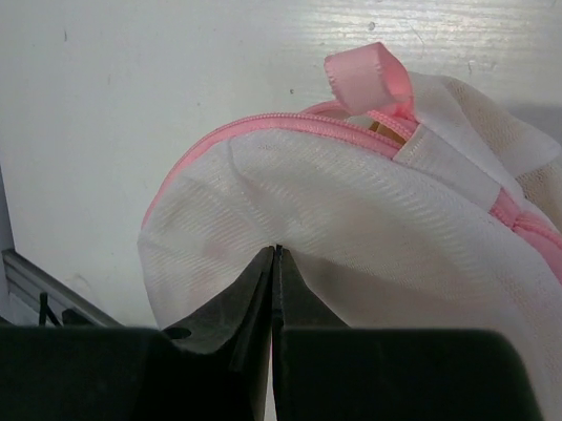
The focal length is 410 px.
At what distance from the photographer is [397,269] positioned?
4.88 inches

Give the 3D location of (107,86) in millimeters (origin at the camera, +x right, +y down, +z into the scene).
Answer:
(-159, -114, 380)

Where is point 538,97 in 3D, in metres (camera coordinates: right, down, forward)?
(0.117, -0.051, 0.182)

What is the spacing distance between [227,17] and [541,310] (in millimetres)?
254

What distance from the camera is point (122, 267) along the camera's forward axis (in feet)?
1.460

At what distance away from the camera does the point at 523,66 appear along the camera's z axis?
0.600 ft

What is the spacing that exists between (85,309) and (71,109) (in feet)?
0.816

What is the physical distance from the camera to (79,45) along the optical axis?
392 millimetres

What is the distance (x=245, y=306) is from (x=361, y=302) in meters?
0.055

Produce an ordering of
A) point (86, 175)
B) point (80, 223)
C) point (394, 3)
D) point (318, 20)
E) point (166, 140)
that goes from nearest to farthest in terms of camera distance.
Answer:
point (394, 3)
point (318, 20)
point (166, 140)
point (86, 175)
point (80, 223)

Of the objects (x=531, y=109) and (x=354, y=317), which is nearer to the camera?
(x=354, y=317)

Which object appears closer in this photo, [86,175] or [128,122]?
[128,122]

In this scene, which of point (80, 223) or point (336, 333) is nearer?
point (336, 333)

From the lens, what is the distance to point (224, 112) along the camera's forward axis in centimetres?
30.1

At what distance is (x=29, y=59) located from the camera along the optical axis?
1.497 ft

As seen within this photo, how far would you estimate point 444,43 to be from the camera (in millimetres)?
200

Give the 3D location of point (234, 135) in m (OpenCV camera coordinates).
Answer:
(-0.015, -0.024, 0.134)

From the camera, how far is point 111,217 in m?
0.432

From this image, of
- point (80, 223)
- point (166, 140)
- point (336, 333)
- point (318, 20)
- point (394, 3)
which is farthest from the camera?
point (80, 223)

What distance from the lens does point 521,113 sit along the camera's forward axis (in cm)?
18.8

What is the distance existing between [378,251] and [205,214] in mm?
63

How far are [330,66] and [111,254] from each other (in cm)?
38.8

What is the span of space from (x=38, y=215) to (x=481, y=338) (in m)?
0.613
